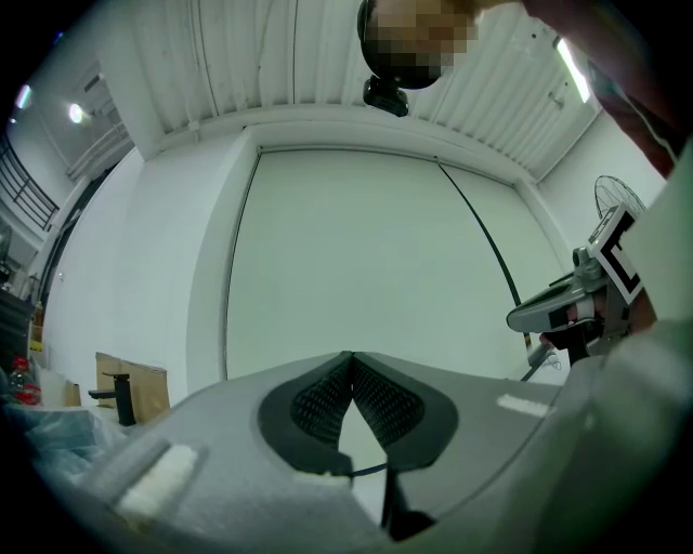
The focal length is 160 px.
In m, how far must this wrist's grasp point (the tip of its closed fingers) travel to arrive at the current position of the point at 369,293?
0.60

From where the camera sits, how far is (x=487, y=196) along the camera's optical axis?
122.0cm

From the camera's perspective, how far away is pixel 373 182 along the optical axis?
1.00 m

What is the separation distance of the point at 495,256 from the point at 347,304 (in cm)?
110.8

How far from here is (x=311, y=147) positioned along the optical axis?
1.09 meters

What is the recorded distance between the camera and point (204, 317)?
0.46 metres

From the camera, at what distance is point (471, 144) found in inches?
47.59

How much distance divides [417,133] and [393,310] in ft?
5.08

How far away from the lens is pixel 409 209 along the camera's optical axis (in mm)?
947

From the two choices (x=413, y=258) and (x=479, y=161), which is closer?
(x=413, y=258)

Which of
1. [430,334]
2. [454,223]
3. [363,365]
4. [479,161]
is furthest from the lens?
[479,161]

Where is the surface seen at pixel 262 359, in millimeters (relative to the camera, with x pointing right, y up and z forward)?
(-324, -330, 549)

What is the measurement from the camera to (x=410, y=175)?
110.8 cm

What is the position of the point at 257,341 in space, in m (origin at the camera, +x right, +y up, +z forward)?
(-0.353, -0.265, 0.573)

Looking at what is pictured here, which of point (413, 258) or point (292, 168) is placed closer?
point (413, 258)

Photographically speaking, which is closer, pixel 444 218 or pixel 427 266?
pixel 427 266

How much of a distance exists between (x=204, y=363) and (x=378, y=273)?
77.7 centimetres

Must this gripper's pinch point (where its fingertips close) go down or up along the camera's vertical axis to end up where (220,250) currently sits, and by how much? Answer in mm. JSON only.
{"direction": "up", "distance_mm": 160}

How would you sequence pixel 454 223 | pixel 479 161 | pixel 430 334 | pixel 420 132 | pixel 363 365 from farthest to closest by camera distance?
pixel 479 161 → pixel 420 132 → pixel 454 223 → pixel 430 334 → pixel 363 365

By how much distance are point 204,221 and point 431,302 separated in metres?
1.07

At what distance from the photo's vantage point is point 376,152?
1188 millimetres

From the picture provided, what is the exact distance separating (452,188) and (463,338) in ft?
3.87

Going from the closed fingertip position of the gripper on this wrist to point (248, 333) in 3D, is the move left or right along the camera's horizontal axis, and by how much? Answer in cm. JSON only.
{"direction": "left", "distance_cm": 40.2}

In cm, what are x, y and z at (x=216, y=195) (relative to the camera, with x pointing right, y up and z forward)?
(-59.3, 36.2, 58.3)

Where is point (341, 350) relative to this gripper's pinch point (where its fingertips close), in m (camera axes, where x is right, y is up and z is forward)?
(-0.027, -0.242, 0.494)

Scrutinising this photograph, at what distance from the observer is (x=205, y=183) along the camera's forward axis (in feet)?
2.05

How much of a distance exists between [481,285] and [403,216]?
0.62 metres
